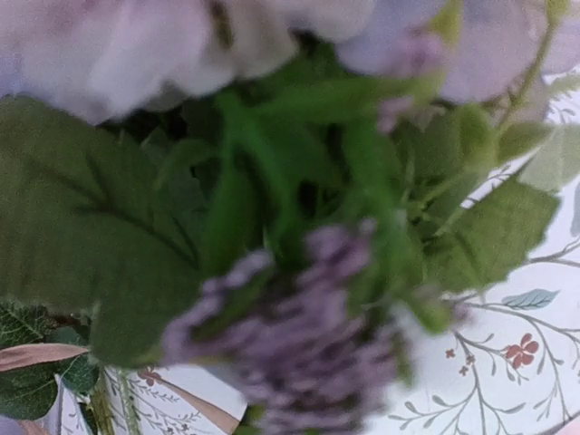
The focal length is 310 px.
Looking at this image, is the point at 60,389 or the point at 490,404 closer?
the point at 490,404

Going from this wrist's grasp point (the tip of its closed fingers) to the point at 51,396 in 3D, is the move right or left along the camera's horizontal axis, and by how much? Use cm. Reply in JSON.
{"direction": "left", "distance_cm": 11.0}

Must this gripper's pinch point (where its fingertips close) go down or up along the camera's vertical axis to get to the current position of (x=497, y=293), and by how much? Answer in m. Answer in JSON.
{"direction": "up", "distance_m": 0.021}

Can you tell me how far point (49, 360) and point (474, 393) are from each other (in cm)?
18.1

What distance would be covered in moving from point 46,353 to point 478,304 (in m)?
0.178

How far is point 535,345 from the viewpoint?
0.091 metres

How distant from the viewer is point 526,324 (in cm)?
9.3

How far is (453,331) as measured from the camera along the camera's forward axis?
9.9 centimetres

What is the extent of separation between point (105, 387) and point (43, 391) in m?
0.035

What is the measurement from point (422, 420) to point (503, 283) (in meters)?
0.064

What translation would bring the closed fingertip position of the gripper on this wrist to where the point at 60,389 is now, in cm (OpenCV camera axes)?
(-13.7, 5.4, 3.6)

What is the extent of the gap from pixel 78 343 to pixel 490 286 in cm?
17.4

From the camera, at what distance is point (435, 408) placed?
0.319 feet

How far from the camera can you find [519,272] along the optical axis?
0.311ft

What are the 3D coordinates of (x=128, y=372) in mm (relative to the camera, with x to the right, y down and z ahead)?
(-76, 76, 121)

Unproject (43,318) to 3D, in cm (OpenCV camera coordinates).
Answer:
(-10.6, 4.6, 10.0)

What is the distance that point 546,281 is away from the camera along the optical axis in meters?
0.092

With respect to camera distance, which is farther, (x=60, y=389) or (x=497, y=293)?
(x=60, y=389)

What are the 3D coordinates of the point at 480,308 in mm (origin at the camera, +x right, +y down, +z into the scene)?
(73, 36, 97)

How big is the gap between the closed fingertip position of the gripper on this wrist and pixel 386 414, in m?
0.049

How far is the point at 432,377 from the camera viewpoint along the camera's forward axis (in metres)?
0.099

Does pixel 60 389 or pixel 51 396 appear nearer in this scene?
pixel 51 396

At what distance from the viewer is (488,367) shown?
0.095 metres

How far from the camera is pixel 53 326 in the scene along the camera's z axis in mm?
103
